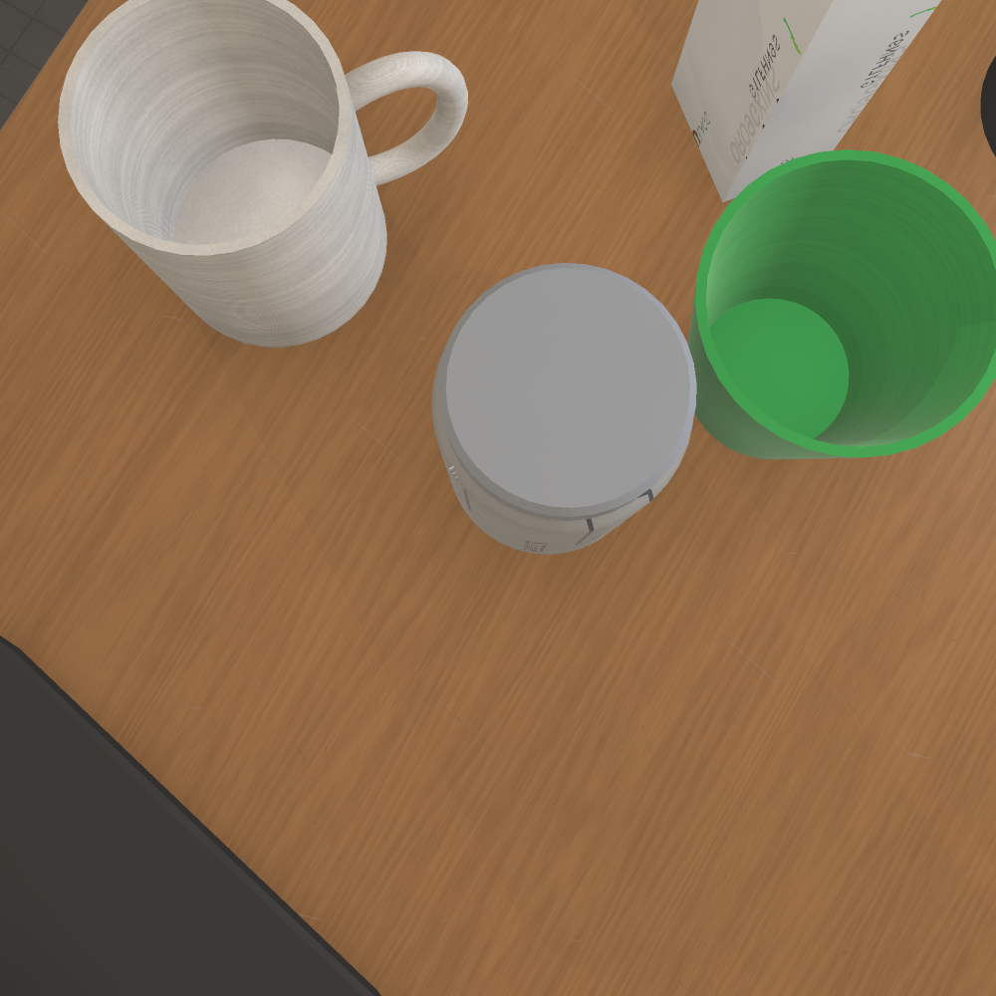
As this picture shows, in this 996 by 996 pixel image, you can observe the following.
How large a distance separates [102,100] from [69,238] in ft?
0.30

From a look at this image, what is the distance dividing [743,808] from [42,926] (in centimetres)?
23.8

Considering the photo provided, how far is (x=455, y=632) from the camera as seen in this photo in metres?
0.36

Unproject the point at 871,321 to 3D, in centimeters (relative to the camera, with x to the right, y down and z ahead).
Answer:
(12.6, -6.0, 34.7)

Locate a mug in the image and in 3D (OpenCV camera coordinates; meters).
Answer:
(242, 156), at (-0.093, -0.124, 0.376)

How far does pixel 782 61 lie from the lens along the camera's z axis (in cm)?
29.1

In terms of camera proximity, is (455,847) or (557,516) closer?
(557,516)

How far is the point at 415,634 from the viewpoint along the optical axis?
0.36 m

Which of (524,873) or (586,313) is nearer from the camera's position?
(586,313)

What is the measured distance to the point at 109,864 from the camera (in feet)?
1.12

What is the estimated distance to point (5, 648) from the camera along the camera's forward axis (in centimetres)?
35.1

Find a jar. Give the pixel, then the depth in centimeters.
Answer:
(562, 405), 25.2 centimeters

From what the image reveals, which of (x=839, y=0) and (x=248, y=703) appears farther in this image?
(x=248, y=703)

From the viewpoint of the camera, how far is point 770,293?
36.6cm

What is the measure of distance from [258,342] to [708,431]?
0.16 m

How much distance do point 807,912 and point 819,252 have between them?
0.22 meters

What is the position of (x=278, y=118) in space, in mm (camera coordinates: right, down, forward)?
(-77, -133, 361)

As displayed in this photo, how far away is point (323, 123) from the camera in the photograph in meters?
0.35

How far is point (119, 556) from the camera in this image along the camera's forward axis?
0.36 meters
